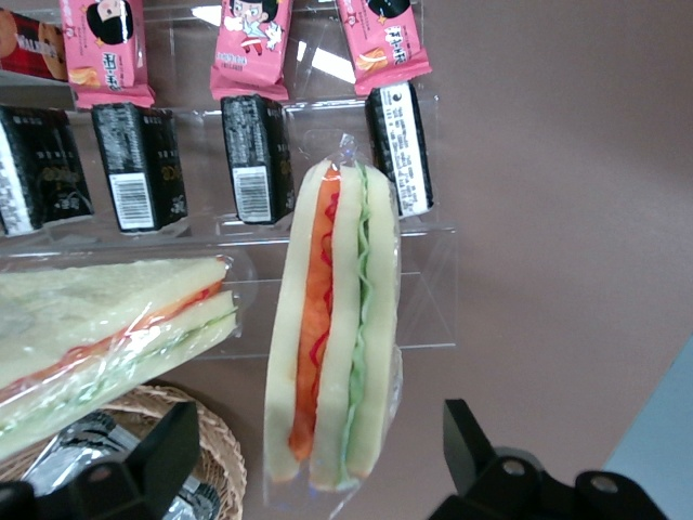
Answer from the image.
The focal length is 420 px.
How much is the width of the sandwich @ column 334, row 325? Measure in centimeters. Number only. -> 5.4
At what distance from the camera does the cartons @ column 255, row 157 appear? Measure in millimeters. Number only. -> 237
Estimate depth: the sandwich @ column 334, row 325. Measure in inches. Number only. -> 7.2
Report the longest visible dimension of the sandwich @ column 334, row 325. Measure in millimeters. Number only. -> 155
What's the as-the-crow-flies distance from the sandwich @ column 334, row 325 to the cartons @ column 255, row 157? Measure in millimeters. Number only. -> 113
